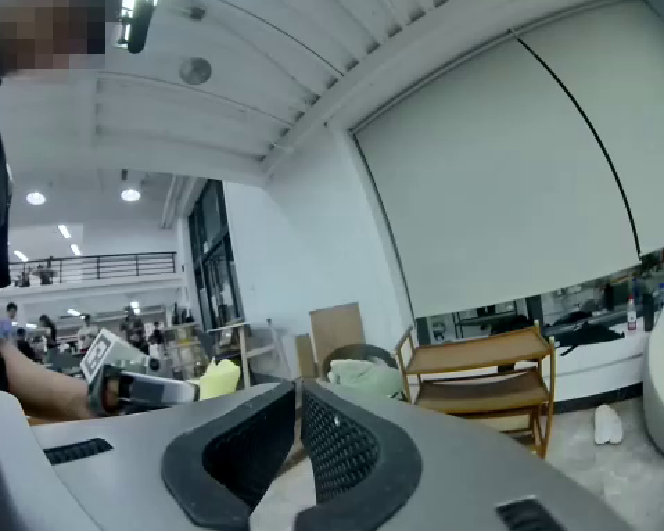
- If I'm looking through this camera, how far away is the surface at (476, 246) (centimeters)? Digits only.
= 136.9
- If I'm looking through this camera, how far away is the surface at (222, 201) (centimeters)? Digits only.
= 347.0
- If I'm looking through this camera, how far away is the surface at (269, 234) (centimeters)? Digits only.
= 247.5
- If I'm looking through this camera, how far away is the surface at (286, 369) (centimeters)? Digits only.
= 201.1
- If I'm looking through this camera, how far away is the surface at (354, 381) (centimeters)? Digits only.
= 124.8
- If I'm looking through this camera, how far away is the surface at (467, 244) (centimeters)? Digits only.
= 140.4
